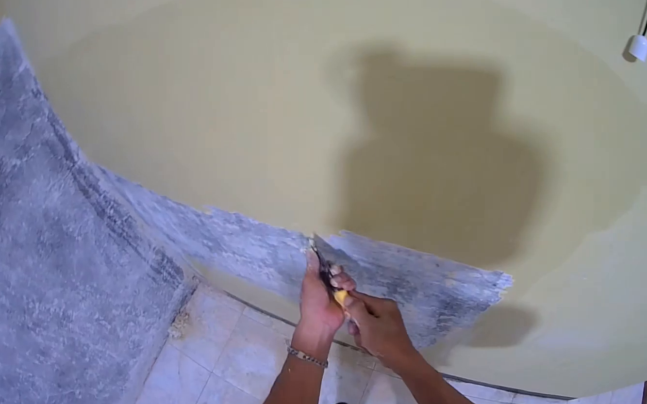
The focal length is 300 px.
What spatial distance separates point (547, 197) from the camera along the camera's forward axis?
0.777 ft

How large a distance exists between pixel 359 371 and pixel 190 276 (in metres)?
1.125

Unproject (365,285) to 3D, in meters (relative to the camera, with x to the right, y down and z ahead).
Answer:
(0.087, 0.176, 0.610)

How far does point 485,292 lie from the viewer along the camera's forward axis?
1.418 feet

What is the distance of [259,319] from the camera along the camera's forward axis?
1586 millimetres

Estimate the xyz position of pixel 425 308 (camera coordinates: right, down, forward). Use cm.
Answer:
(21.6, 23.0, 58.5)

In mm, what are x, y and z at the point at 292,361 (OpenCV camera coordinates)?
(-49, 234, 394)

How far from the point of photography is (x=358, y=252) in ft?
1.642

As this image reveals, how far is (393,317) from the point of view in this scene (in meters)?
0.381

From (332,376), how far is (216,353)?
70.8cm

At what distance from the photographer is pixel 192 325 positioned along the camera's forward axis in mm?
1669

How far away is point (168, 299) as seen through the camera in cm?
156.4

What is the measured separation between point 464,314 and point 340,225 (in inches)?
13.19

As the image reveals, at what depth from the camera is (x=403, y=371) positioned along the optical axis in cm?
34.5

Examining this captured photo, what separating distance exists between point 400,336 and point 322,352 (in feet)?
0.399

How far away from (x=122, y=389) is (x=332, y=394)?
4.190 ft

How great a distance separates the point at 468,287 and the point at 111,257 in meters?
1.411

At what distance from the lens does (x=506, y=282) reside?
38.4 centimetres
